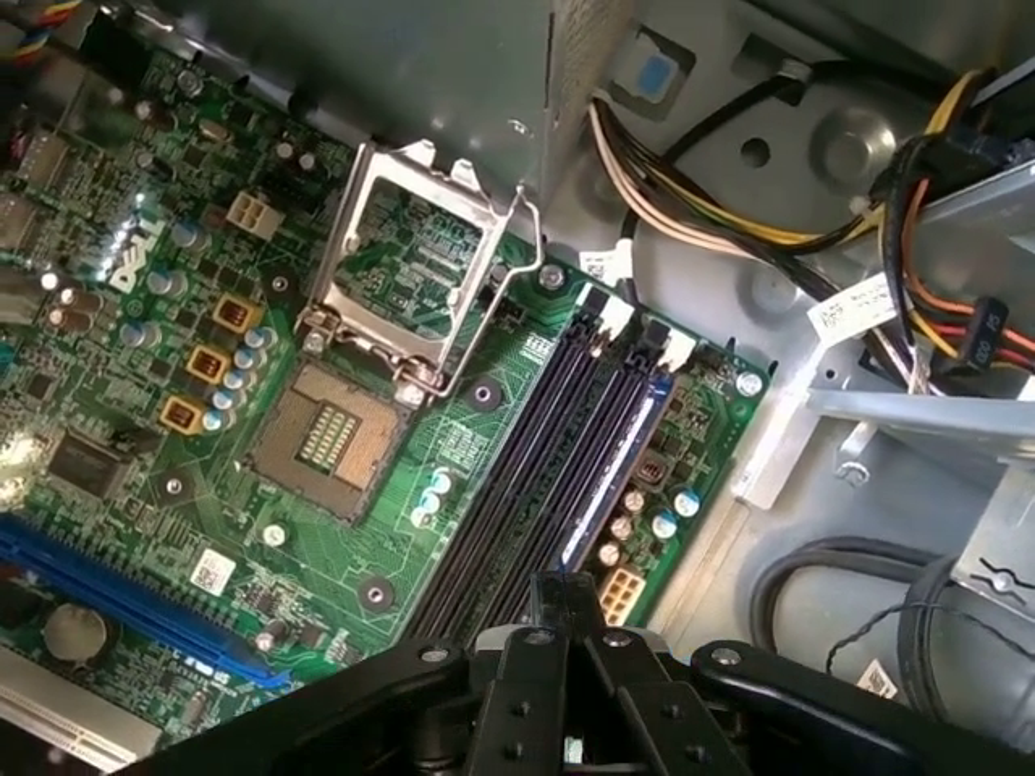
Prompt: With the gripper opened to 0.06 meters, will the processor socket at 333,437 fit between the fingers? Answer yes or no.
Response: yes

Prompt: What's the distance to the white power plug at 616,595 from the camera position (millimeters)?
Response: Roughly 197 millimeters from the viewpoint.

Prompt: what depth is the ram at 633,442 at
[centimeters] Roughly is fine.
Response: About 18 centimeters.

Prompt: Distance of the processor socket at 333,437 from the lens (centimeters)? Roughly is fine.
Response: About 21 centimeters.

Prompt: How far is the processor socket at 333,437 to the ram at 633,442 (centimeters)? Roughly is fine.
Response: Approximately 10 centimeters.

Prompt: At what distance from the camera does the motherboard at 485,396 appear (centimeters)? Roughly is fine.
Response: Maybe 21 centimeters.

